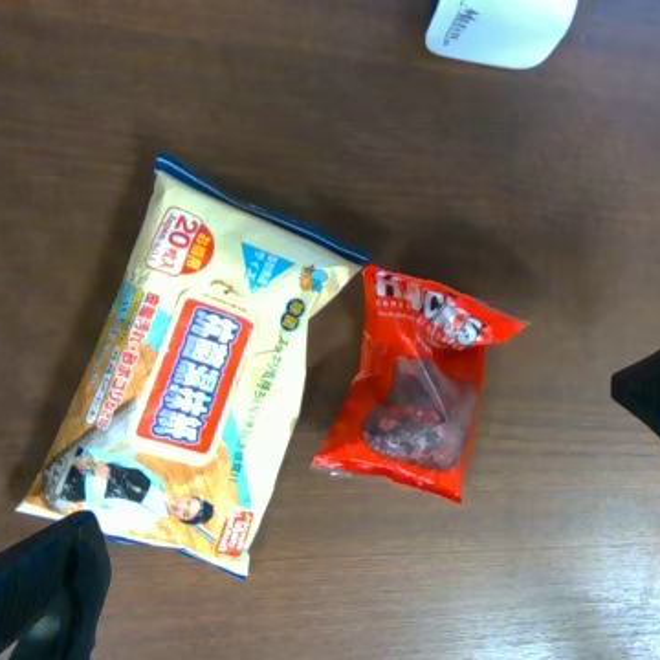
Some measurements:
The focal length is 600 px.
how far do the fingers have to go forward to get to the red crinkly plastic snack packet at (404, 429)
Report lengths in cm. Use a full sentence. The fingertips would come level with the red crinkly plastic snack packet at (404, 429) after a forward move of 22.7 cm.
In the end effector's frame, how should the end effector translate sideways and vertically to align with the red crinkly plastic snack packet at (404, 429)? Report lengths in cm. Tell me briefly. The gripper should go 0.1 cm right and 14.0 cm down.
